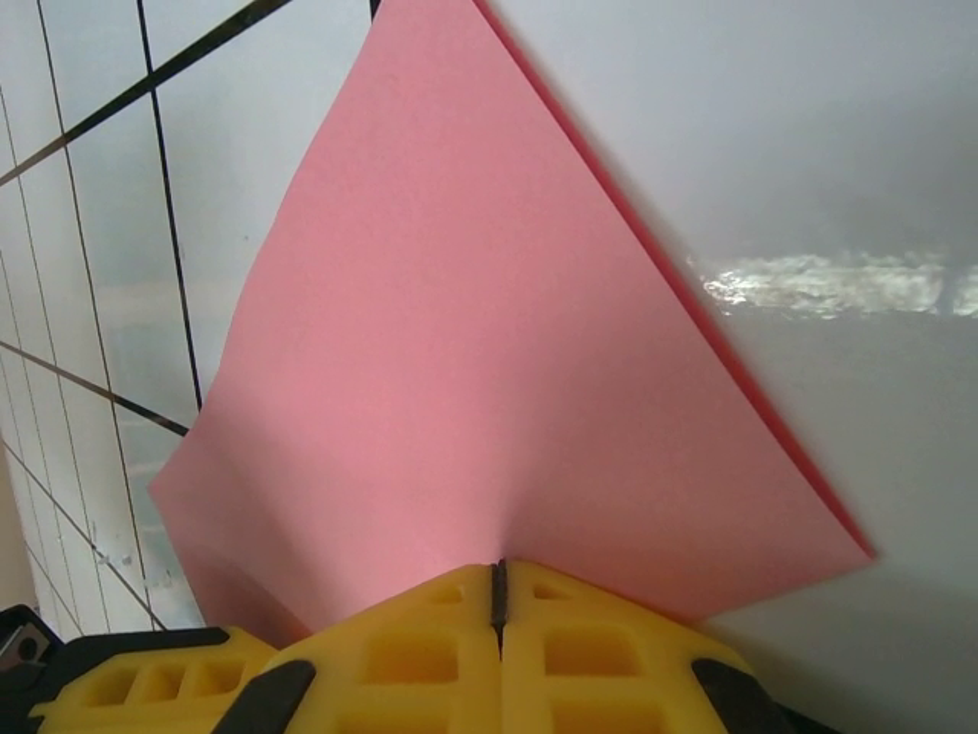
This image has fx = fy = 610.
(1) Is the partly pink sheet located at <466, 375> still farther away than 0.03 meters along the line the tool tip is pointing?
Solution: nope
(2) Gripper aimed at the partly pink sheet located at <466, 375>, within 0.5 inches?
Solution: nope
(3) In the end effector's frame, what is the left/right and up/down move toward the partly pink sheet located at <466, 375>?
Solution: left by 0.005 meters and up by 0.031 meters
